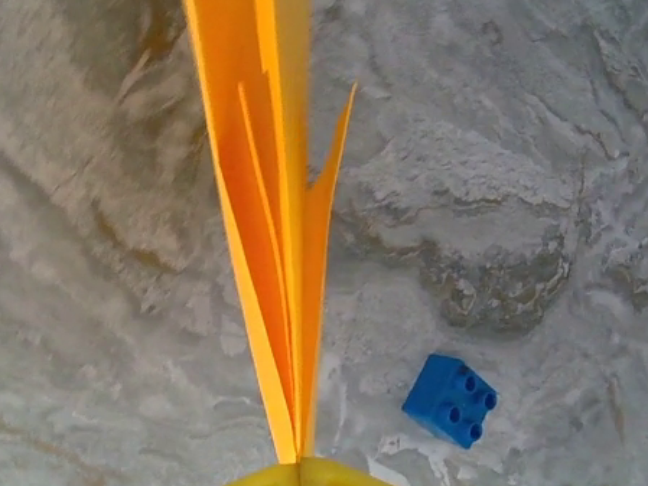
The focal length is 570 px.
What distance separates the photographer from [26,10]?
0.181 metres

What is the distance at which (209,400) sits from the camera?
21.2 cm

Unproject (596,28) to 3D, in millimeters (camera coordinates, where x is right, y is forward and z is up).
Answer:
(163, 353, 129)

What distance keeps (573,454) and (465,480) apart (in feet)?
0.298

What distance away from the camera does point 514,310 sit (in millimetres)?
308

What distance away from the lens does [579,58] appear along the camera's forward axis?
1.126 feet

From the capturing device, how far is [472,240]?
0.292m

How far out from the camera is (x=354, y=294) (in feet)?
0.822

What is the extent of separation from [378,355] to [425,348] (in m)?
0.028

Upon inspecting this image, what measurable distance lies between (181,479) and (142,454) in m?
0.019

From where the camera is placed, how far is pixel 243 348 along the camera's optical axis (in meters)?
0.220

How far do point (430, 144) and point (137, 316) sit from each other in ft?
0.525

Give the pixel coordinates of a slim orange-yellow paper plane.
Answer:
[270, 176]

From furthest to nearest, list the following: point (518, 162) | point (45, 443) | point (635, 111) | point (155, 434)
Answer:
point (635, 111) → point (518, 162) → point (155, 434) → point (45, 443)

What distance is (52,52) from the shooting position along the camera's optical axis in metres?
0.185

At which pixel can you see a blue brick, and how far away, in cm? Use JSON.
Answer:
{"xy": [451, 398], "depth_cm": 25.4}

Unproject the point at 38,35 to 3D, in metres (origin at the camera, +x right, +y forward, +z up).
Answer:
(-0.094, 0.183, 0.068)

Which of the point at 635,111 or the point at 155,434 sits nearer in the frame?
the point at 155,434

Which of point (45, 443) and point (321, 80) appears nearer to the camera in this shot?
point (45, 443)
